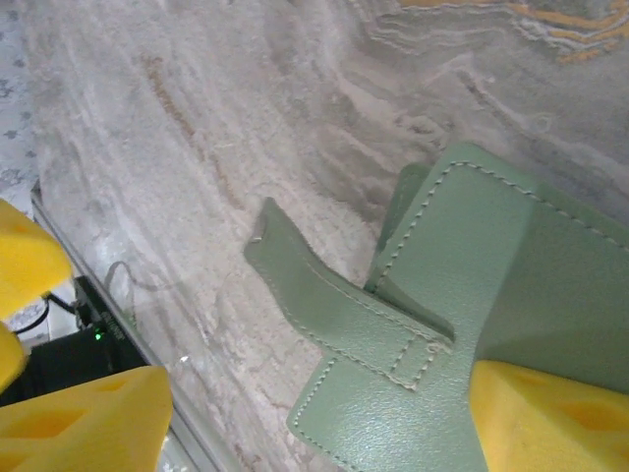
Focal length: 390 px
**Question:** Which has more distance from the camera: the green light near 97,336 or the holder near 501,256?
[A] the holder
[B] the green light
**Answer:** [B] the green light

**Question:** How much distance separates the camera from the point at 406,164?
[A] 7.2 in
[B] 4.7 in
[C] 11.1 in
[D] 3.0 in
**Answer:** [B] 4.7 in

**Question:** camera to the point at 566,369 distance pls
[A] 5.6 in
[B] 3.2 in
**Answer:** [B] 3.2 in

**Question:** I'd like to know which is nearer the camera: the point at 277,448 or the point at 358,447.
[A] the point at 358,447
[B] the point at 277,448
**Answer:** [A] the point at 358,447

